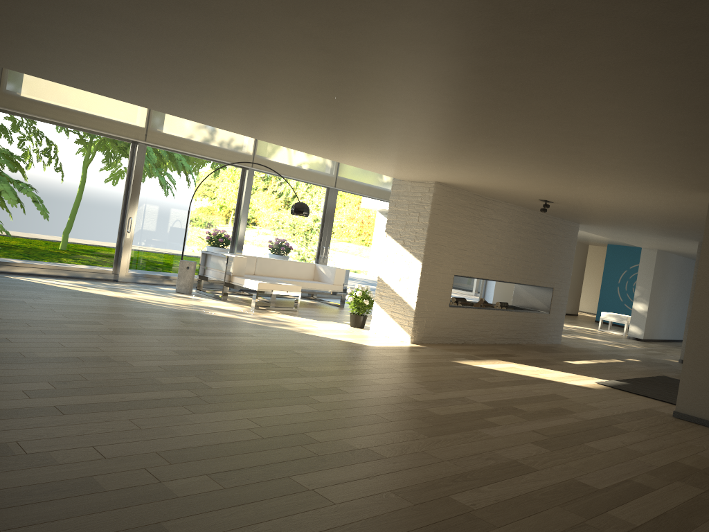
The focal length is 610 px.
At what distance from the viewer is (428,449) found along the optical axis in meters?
3.36

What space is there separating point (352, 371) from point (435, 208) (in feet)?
9.38

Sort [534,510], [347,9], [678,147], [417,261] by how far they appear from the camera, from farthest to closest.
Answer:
1. [417,261]
2. [678,147]
3. [534,510]
4. [347,9]

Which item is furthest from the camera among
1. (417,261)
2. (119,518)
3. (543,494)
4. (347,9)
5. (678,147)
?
(417,261)

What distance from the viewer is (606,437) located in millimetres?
4224

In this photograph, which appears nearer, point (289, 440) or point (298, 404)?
point (289, 440)

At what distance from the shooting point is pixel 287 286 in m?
8.68

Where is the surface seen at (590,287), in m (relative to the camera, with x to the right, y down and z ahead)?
(8.15, 1.00, 21.22)

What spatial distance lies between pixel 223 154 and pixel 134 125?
149 centimetres

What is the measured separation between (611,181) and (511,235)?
10.3ft

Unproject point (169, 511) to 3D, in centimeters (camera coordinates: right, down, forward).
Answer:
(-66, 90, 218)

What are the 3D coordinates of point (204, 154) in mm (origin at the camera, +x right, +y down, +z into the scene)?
(-2346, -1626, 9608)

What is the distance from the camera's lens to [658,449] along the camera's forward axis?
412 centimetres

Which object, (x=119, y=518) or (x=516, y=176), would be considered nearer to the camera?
(x=119, y=518)

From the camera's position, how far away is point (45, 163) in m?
8.28

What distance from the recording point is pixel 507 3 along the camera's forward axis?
84.6 inches

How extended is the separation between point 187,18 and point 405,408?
2.75 m

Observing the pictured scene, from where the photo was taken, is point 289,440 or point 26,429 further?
point 289,440

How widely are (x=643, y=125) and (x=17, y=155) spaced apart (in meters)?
7.60

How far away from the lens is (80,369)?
12.8 ft

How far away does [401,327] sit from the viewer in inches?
292

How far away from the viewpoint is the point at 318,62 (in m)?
3.20

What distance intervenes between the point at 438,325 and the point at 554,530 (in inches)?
202
